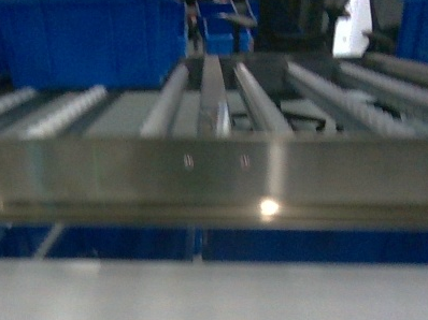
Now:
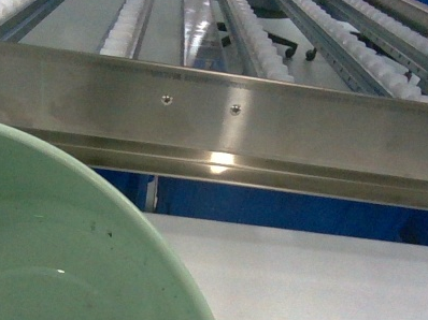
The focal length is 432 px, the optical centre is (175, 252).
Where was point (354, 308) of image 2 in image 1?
out of view
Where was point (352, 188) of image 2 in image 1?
[362, 218]
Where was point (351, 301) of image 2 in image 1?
out of view
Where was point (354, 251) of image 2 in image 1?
[381, 280]
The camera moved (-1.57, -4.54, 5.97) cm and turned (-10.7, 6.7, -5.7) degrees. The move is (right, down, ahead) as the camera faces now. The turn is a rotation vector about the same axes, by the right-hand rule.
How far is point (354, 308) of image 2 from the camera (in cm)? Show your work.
Match in image 1: out of view, so can't triangulate
Depth ≈ 44.6 cm
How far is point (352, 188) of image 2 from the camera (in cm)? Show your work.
Match in image 1: (362, 218)
Lens distortion: small
Corrected for the turn = (362, 218) rotated by (10.7, -6.7, 5.7) degrees = (315, 154)
Shift in x = 315 − 352 = -37 px
Pixels from centre = 315 − 175 = 140 px
Depth = (focal length × move right − pixels from centre × move ahead) ÷ shift = (432 × (-1.57) − 140 × 5.97) ÷ (-37) = (-678.24 − 835.8) ÷ (-37) = -1514.04 ÷ (-37) = 40.9 cm
